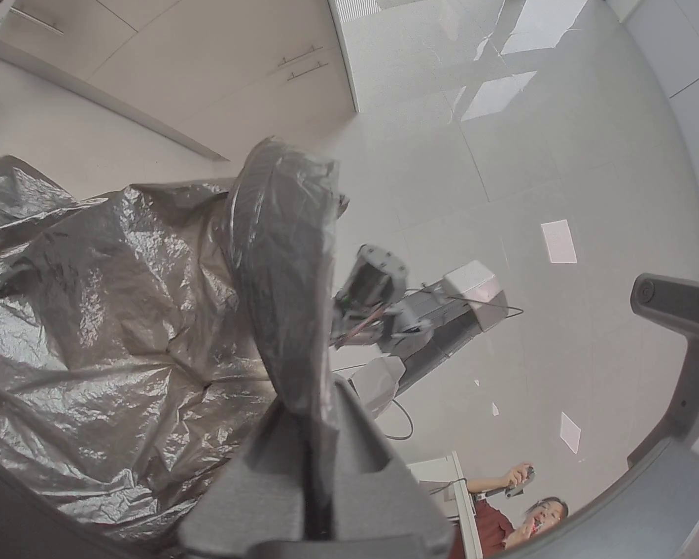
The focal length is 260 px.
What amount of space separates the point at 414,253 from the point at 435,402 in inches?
27.50

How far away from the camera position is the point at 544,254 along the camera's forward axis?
1011 millimetres

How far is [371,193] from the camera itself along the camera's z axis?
104.8cm

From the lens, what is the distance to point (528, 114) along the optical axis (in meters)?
0.931

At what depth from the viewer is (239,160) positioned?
108.5cm

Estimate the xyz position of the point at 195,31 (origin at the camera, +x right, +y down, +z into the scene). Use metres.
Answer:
(-0.360, -0.598, 0.366)

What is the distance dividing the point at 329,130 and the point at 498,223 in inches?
33.57

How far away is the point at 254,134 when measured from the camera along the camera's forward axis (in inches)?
37.08

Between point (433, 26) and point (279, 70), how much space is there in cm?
95.9

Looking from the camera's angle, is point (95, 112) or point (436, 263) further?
point (436, 263)

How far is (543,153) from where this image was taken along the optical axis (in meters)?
0.950

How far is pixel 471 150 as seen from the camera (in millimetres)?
985

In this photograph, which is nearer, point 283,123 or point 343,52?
point 343,52

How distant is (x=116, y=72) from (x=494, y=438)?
206.8 cm

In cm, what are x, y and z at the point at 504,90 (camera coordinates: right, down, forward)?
(77.1, -85.4, 92.6)

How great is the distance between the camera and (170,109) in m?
0.594

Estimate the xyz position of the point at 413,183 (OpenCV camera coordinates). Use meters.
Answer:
(0.279, -0.398, 1.027)

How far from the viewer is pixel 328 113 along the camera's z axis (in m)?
0.958

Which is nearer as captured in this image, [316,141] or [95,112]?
[95,112]

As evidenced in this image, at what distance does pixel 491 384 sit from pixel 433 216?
2.679ft

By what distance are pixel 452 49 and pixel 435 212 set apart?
33.40 inches
